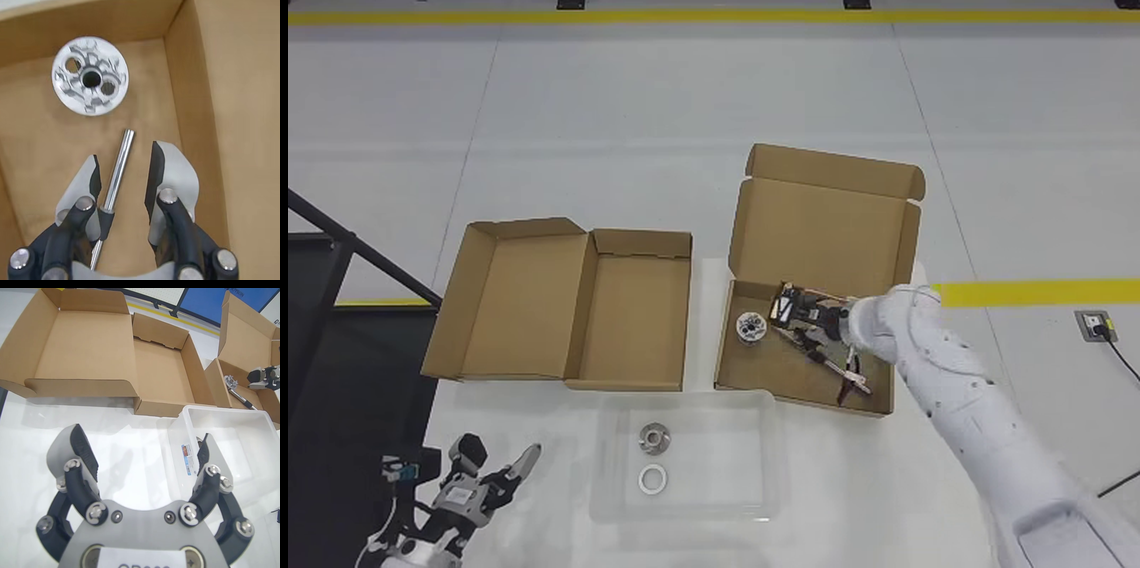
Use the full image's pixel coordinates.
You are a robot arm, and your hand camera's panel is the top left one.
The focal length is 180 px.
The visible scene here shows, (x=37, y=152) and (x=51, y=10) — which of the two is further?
(x=37, y=152)

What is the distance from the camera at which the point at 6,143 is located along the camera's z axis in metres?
0.181

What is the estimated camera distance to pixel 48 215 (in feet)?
0.630

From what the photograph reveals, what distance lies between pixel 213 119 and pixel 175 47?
0.083 metres

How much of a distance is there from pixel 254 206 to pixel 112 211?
0.133m

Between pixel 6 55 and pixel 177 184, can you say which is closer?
pixel 177 184

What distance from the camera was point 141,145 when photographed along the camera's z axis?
7.94 inches

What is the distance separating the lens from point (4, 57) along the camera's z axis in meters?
0.160

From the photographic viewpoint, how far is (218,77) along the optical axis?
0.134 m

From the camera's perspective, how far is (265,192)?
0.137 metres

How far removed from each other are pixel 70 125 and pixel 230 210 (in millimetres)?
169

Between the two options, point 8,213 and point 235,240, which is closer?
point 235,240

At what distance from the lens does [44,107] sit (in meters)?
0.185

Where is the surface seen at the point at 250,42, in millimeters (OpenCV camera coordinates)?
(73, -65, 123)

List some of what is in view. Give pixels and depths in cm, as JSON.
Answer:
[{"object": "rod", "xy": [118, 170], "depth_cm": 19.0}, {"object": "box", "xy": [272, 99], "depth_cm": 12.5}]

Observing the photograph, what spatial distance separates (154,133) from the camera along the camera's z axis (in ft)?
0.664

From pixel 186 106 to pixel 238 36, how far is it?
0.071 meters

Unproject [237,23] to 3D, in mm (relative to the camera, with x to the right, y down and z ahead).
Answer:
(65, -77, 123)
